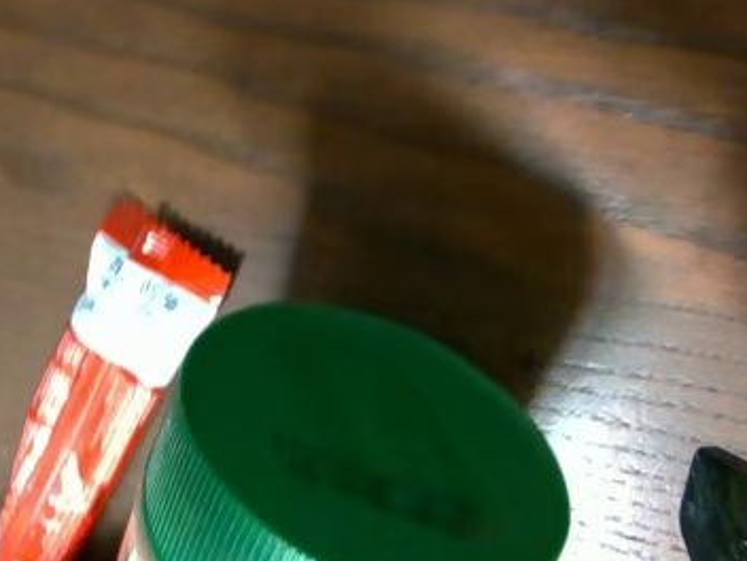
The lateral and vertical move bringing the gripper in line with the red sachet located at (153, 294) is 1.5 inches to the left and 0.1 inches up.
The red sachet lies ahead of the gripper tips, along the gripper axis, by 2.6 inches.
